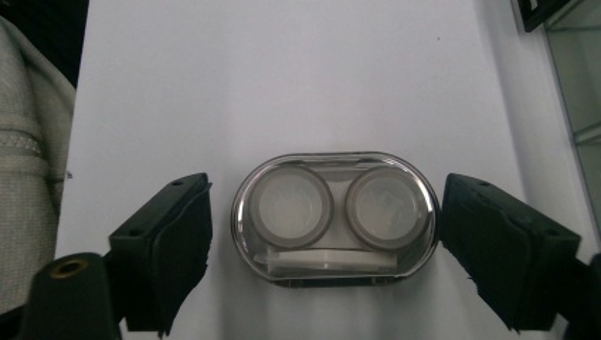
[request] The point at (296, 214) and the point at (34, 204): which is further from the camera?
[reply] the point at (34, 204)
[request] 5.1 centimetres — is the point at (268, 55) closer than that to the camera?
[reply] no
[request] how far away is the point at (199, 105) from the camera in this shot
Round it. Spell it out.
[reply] twelve centimetres
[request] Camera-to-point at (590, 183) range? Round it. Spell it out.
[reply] eleven centimetres
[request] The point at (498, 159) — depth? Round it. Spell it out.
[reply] eleven centimetres
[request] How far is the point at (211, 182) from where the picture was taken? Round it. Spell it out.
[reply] twelve centimetres
